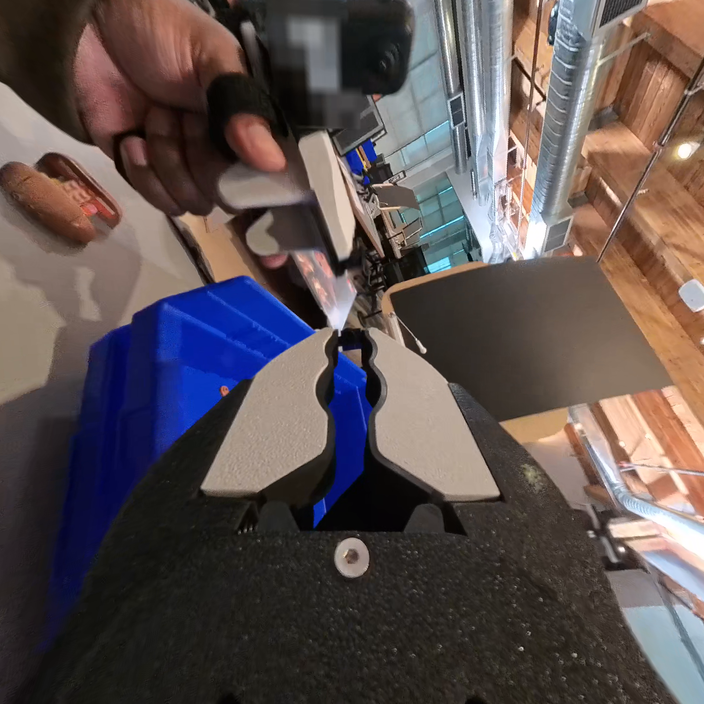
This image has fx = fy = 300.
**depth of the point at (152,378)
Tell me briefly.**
That's 0.163 m.

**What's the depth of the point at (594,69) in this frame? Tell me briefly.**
Depth: 2.308 m.

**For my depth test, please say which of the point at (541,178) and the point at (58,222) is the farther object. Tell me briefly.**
the point at (541,178)

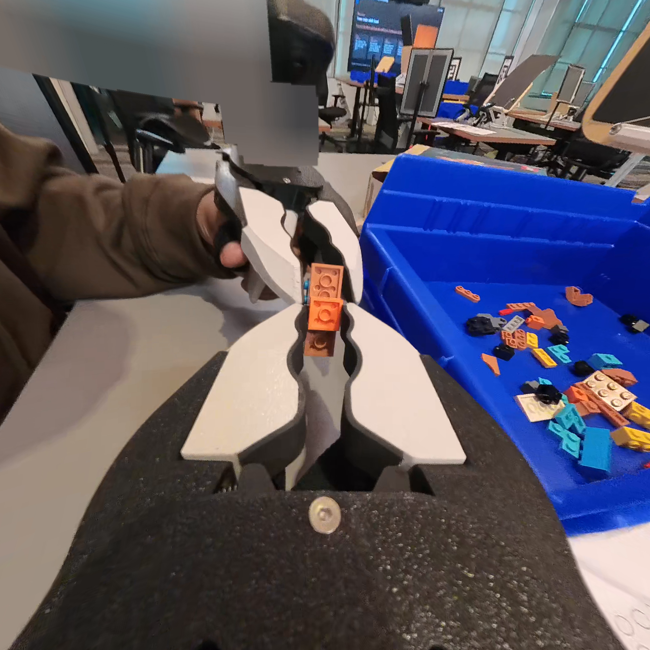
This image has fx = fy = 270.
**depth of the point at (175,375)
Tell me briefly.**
That's 0.226 m.

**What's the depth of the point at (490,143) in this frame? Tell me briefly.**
Depth: 2.033 m.

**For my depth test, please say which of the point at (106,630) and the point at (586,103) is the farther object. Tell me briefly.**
the point at (586,103)

